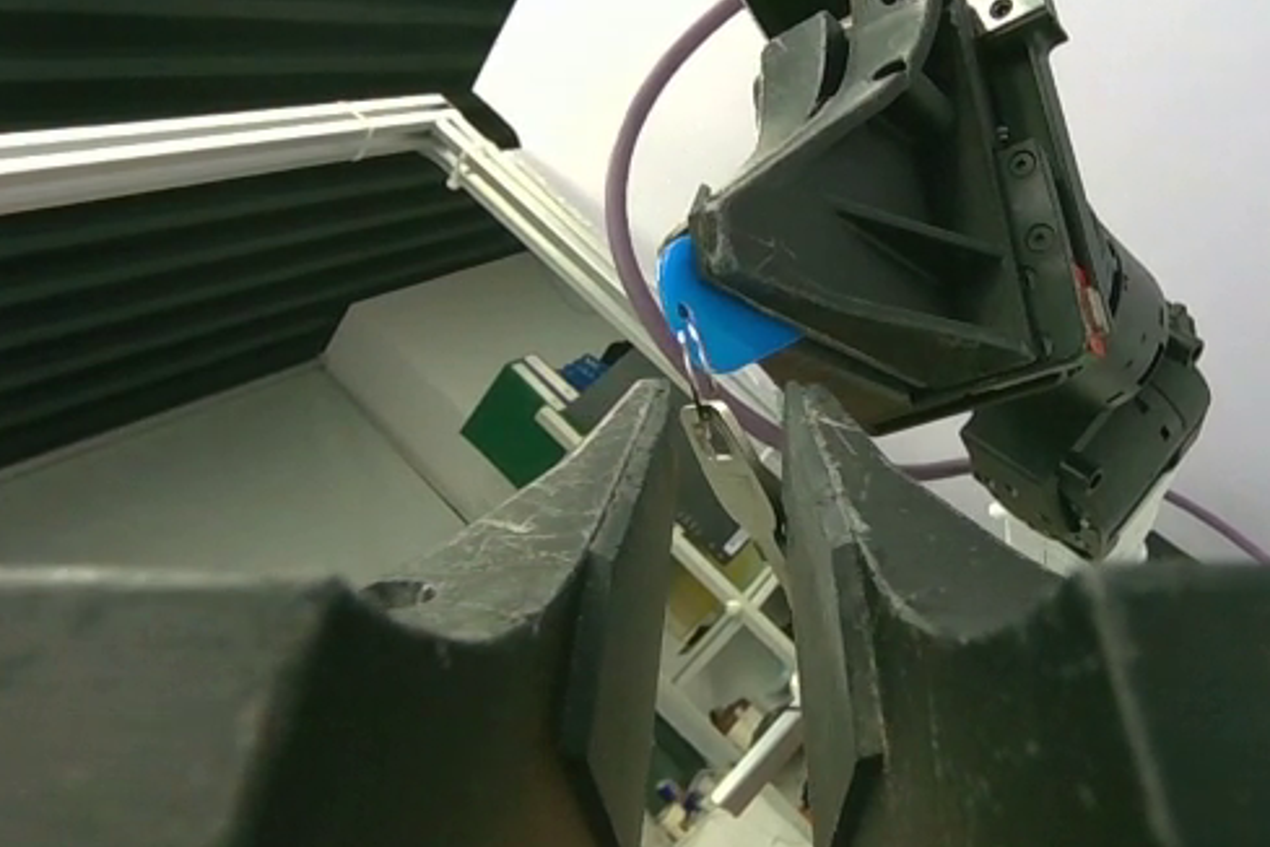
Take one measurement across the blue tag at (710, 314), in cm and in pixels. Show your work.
True span ≈ 2.2 cm
Edges: (659, 271), (763, 358)
Span in the image = √((763 - 659)² + (358 - 271)²) = 136 px
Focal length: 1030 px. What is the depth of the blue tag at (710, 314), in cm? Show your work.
Distance from the camera = focal length · true span / span in the image = 1030 · 2.2 / 136 = 16.7 cm
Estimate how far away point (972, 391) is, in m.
0.211
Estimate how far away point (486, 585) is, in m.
0.076
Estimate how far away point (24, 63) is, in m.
2.342
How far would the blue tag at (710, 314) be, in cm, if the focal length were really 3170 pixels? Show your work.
Distance from the camera = focal length · true span / span in the image = 3170 · 2.2 / 136 = 51.3 cm
